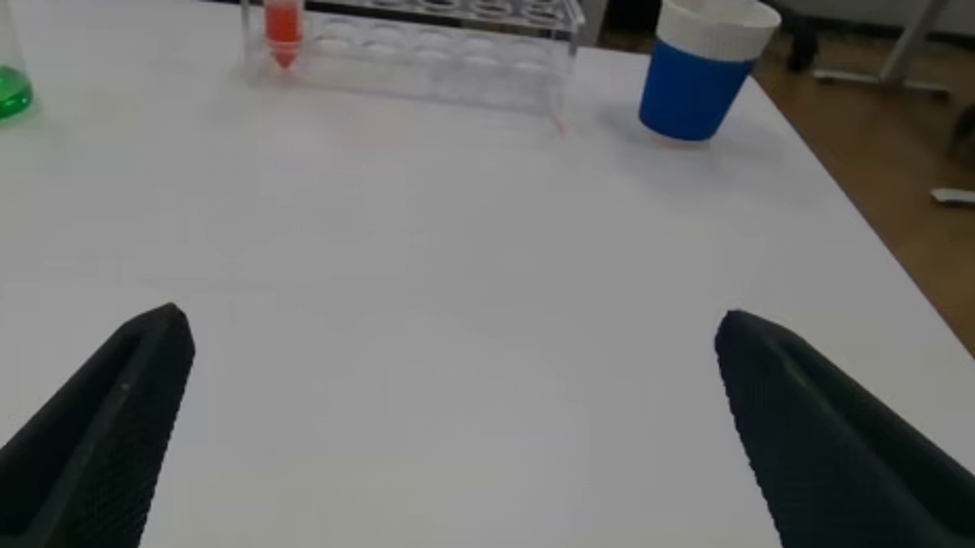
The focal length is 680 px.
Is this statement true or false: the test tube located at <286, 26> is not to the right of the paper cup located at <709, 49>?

true

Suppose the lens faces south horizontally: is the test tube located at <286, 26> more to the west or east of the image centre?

east

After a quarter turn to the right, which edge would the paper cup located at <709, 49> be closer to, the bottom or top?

bottom

